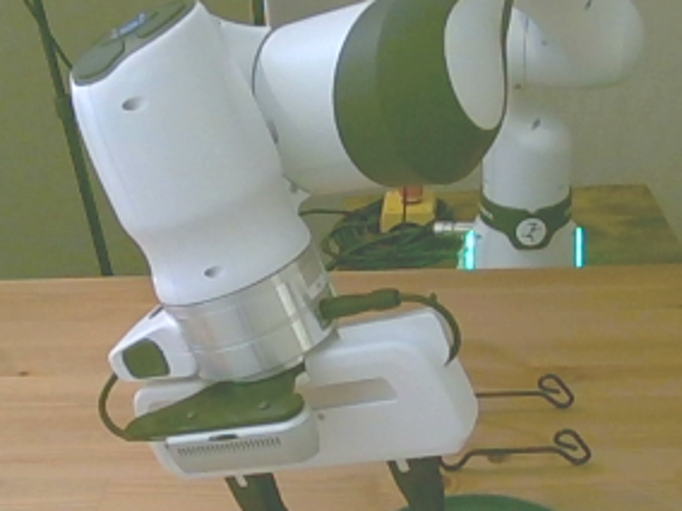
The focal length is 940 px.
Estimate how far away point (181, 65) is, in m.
0.426
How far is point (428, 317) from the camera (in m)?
0.477
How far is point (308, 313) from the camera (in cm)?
48.4
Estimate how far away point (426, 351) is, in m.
0.481
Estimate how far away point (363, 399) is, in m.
0.500
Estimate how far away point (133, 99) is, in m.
0.424
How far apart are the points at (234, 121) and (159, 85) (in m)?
0.038
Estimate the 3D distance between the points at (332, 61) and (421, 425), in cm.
19.1
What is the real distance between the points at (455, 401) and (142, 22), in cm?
24.2
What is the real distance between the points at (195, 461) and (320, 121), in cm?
22.2
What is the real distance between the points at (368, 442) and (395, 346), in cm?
6.7
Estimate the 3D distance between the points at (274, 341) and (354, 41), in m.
0.153
